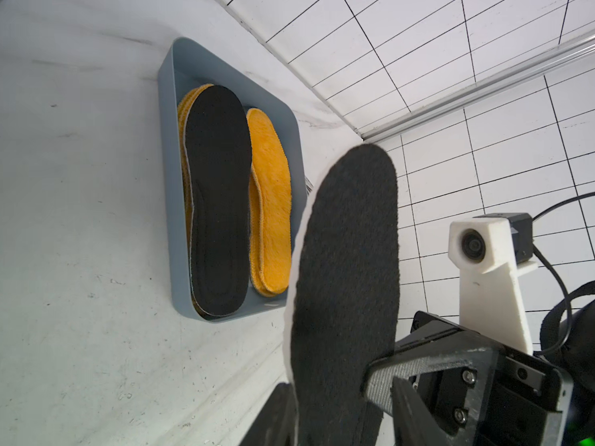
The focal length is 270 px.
Tell me how much farther the gripper must advance to line up with the shallow blue-grey plastic storage box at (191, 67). [inches]

about 10.9 inches

Sideways and up-down adjustment to point the claw at the shallow blue-grey plastic storage box in inches?

6.1 inches left and 4.4 inches up

